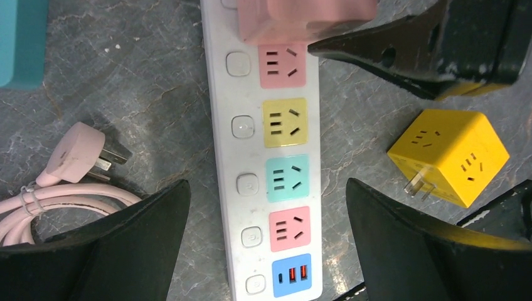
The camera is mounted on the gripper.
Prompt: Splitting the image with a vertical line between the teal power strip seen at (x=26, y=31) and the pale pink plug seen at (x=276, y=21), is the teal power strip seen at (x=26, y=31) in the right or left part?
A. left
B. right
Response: A

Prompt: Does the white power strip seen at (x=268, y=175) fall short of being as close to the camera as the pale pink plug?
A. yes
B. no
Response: A

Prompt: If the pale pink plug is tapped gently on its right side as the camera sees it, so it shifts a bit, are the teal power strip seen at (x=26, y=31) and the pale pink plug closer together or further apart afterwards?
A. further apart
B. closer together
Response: B

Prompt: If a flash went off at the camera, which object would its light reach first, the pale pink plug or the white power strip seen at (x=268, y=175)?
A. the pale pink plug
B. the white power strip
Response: A

